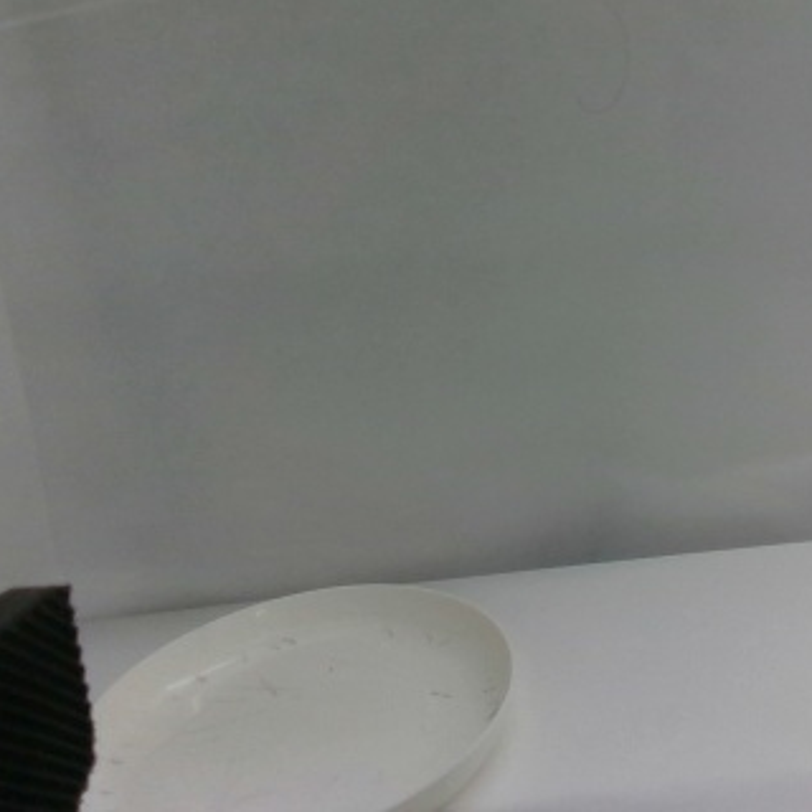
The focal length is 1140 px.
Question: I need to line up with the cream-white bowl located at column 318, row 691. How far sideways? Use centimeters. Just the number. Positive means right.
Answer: -9.6

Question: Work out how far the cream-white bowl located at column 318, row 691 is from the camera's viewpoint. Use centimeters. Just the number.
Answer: 51.4

